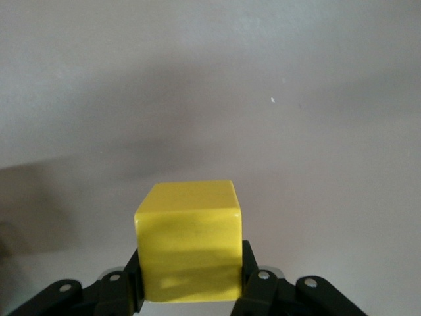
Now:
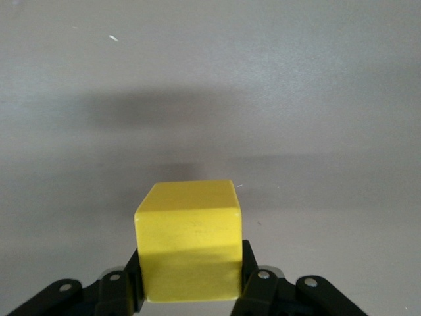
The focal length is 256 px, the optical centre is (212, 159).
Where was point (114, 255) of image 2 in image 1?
[205, 145]
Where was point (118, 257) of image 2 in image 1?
[209, 146]
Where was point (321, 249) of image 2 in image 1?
[346, 116]
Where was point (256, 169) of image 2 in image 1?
[295, 65]
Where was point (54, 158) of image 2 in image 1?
[159, 83]
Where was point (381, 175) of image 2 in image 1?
[384, 52]
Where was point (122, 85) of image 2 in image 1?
[198, 21]
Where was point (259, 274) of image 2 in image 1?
on the gripper
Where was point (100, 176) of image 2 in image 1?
[191, 90]
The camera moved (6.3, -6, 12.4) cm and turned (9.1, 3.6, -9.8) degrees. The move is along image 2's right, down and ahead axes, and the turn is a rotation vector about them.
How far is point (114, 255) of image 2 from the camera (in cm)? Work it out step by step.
In image 1: (205, 145)
Lens distortion: small
Without the rotation = (205, 145) rotated by (-9.1, -3.6, 9.8) degrees = (188, 183)
Parallax in x = 188 - 114 = 74 px
Pixels from centre = 188 - 212 = -24 px
Depth = (focal length · move right - pixels from centre · move ahead) / parallax = (256 · 6.3 - (-24) · 12.4) / 74 = (1612.8 - (-297.6)) / 74 = 1910.4 / 74 = 25.8 cm
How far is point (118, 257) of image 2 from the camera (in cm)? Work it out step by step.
In image 1: (209, 146)
Lens distortion: small
Without the rotation = (209, 146) rotated by (-9.1, -3.6, 9.8) degrees = (192, 185)
Parallax in x = 192 - 118 = 74 px
Pixels from centre = 192 - 212 = -20 px
Depth = (focal length · move right - pixels from centre · move ahead) / parallax = (256 · 6.3 - (-20) · 12.4) / 74 = (1612.8 - (-248)) / 74 = 1860.8 / 74 = 25.1 cm
